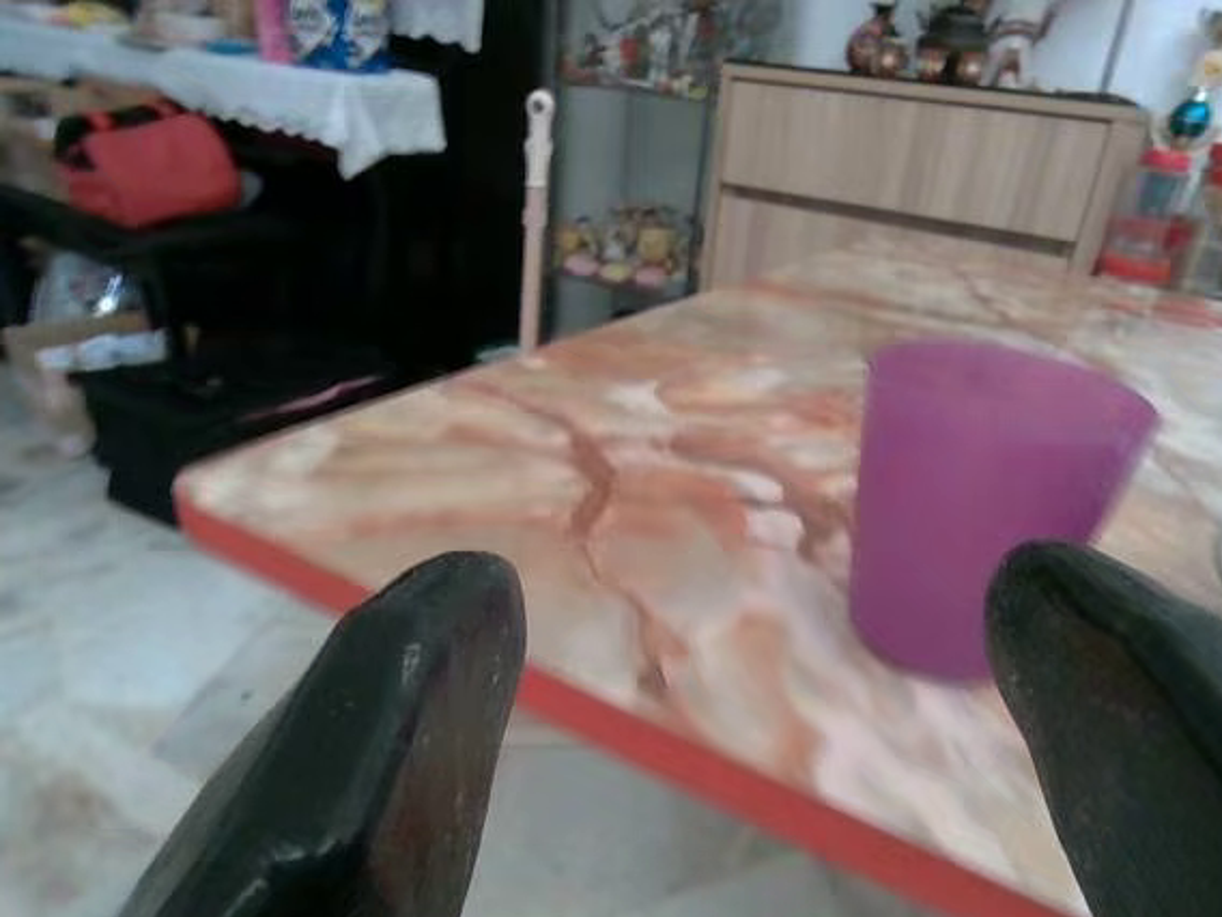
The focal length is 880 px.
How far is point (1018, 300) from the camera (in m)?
0.75
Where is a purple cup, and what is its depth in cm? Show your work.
Position in the image: (977, 504)
Edges: (857, 489), (1091, 536)
Size in pixels = √((1091 - 857)² + (536 - 489)²) = 239 px
Real size ≈ 5.9 cm
Distance = focal length × real size / size in pixels = 880 × 5.9 / 239 = 21.7 cm
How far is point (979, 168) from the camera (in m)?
1.20
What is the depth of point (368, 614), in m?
0.08
